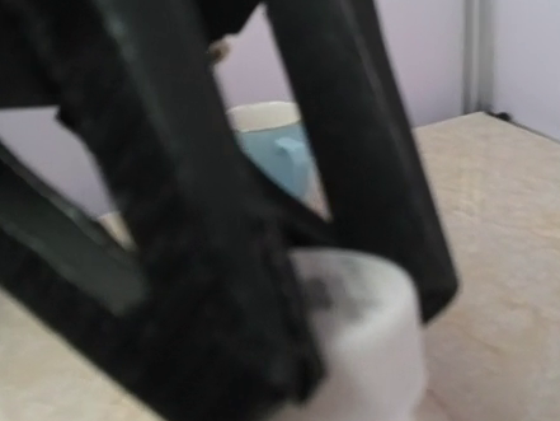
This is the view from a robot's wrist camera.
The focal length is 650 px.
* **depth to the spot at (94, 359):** 0.063 metres
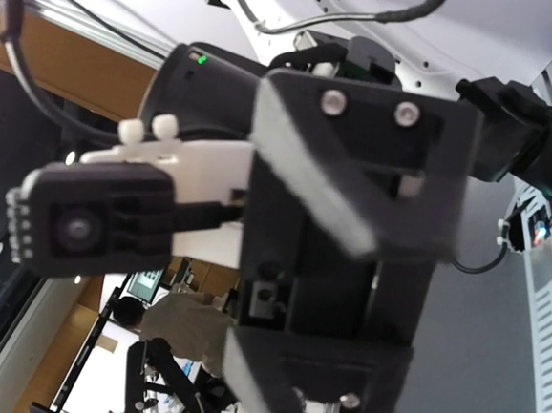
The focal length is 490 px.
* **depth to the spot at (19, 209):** 0.143 metres
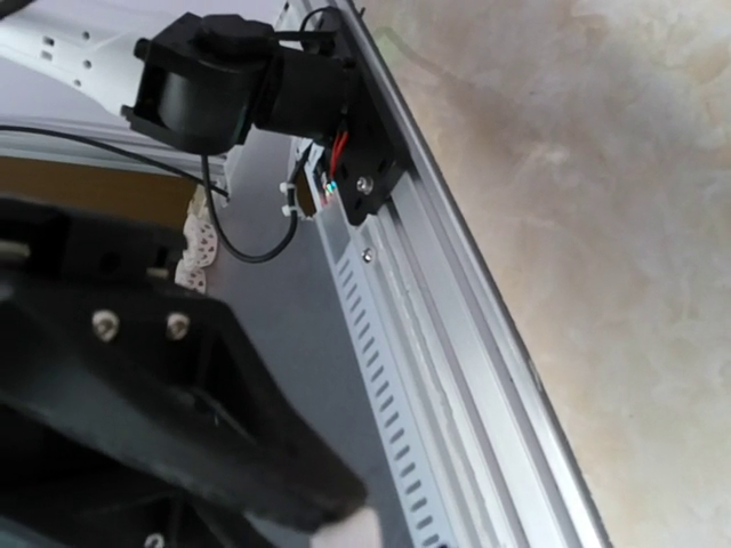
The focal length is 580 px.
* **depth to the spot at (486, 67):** 0.301 metres
